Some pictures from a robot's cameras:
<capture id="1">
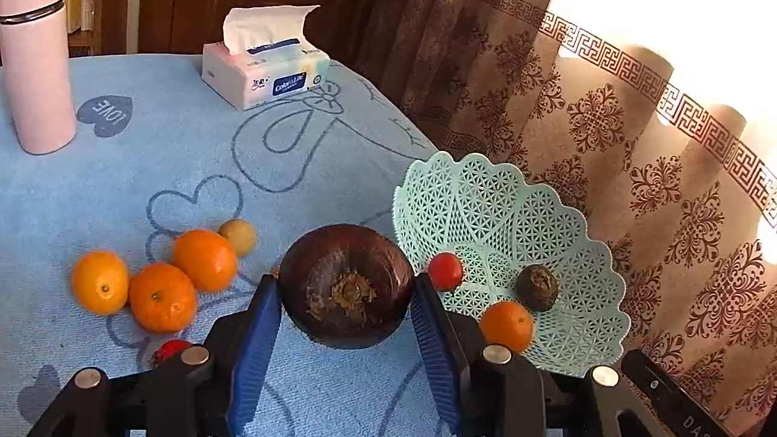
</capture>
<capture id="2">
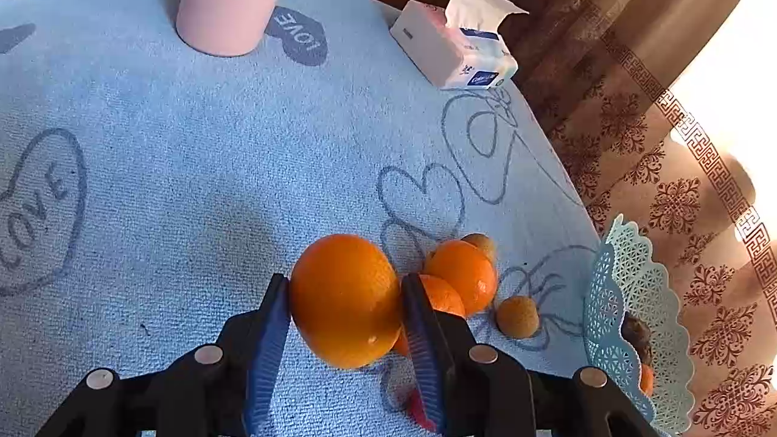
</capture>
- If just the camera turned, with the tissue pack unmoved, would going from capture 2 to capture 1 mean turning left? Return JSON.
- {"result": "no"}
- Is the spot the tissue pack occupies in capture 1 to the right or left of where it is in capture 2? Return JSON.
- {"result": "left"}
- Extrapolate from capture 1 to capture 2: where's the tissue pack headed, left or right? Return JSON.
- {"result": "right"}
